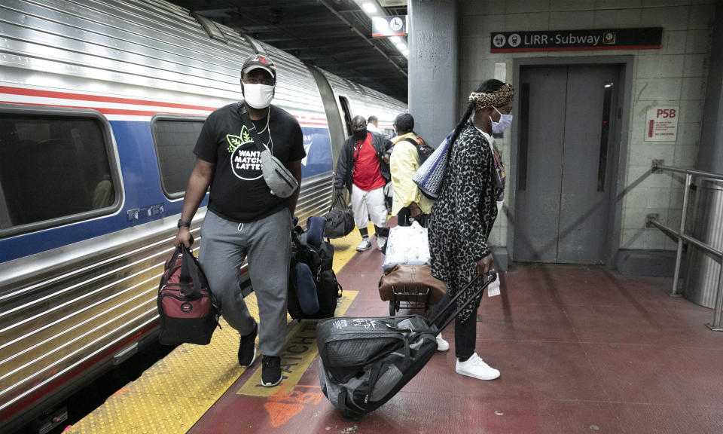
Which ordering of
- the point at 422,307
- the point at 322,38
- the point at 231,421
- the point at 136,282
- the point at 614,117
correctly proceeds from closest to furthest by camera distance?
the point at 231,421 → the point at 136,282 → the point at 422,307 → the point at 614,117 → the point at 322,38

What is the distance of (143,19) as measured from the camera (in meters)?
3.71

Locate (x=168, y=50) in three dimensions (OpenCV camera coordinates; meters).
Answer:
(-1.60, -1.38, 3.88)

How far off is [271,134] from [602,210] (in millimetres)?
4187

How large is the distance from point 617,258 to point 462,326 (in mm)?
3187

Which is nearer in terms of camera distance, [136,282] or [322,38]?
[136,282]

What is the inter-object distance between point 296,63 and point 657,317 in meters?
5.89

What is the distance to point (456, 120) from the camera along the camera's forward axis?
5.14 m

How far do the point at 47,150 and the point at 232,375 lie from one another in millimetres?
1821

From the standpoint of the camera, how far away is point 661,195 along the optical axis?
5137mm

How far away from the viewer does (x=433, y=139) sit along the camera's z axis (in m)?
5.01

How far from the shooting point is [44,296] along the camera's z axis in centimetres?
263

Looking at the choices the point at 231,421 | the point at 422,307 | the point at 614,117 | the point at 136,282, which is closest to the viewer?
the point at 231,421

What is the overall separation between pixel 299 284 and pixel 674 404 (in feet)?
8.23

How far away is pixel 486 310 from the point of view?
4297 millimetres

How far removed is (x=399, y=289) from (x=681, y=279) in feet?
10.9

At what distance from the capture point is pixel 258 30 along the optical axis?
11.5 meters

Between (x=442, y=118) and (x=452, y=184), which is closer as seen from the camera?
(x=452, y=184)

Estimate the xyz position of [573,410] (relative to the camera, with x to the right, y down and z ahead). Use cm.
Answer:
(125, 114, 276)

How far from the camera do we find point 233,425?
2668 millimetres

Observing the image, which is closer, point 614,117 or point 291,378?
point 291,378

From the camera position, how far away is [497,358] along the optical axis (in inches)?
134

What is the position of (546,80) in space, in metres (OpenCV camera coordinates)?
(2.08, -1.53, 5.27)
